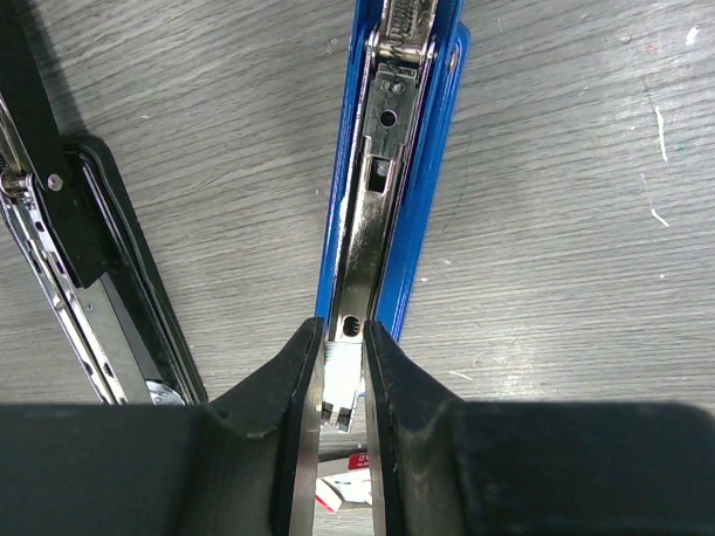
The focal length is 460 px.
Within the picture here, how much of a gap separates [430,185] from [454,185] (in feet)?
0.036

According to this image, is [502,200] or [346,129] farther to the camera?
[502,200]

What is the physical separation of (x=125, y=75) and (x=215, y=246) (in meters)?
0.068

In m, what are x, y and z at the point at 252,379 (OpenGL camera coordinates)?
(-0.022, -0.023, -0.094)

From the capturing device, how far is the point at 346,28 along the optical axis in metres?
0.133

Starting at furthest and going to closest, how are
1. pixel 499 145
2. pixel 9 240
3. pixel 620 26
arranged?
pixel 9 240
pixel 499 145
pixel 620 26

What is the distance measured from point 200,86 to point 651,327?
17.7 centimetres

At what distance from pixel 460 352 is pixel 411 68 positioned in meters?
0.118

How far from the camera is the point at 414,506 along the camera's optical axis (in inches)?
2.10

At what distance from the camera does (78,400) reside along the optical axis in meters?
0.282

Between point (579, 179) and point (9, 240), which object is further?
point (9, 240)

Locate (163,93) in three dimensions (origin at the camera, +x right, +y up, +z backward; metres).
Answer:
(-0.066, 0.059, -0.155)

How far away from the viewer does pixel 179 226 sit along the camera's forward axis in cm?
18.5

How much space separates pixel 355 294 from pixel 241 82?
7.7 centimetres

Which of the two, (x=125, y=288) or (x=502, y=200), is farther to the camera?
(x=125, y=288)

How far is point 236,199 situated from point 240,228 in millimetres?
12

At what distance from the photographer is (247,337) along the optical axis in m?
0.212

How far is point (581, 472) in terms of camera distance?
3.1cm

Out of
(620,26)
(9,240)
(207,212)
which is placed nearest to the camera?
(620,26)

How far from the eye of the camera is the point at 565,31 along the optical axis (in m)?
0.122

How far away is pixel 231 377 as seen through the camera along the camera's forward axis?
231mm

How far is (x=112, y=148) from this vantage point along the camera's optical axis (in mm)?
171

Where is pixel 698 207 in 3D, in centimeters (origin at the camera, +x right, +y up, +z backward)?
(10.3, 1.8, -13.9)
